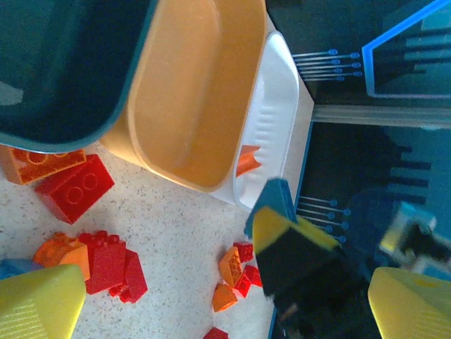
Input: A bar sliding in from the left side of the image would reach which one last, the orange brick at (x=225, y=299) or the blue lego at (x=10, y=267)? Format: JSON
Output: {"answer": "the orange brick"}
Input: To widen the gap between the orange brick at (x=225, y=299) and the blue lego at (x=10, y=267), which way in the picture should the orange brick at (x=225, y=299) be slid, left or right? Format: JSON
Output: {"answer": "right"}
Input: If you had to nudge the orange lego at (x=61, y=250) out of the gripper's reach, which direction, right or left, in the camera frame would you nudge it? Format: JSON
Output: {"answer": "left"}
